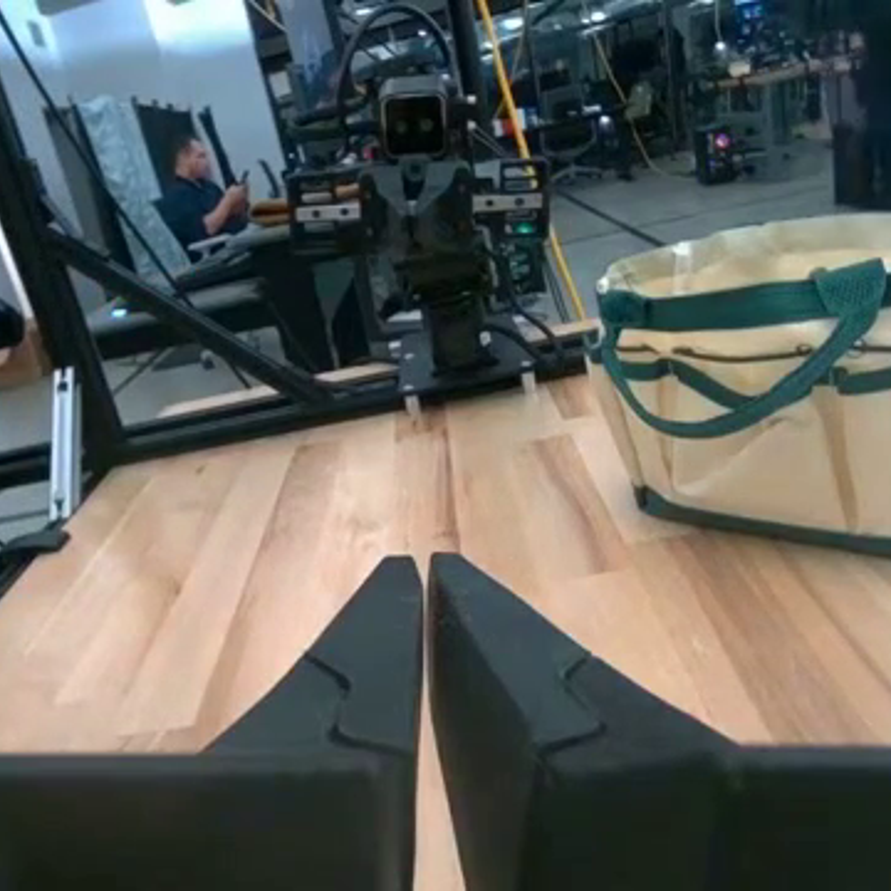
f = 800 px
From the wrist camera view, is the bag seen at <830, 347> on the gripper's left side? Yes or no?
No

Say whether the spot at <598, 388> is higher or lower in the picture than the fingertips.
Higher

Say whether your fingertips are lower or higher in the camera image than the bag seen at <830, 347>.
Lower

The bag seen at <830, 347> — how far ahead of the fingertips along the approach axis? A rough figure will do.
About 24 centimeters

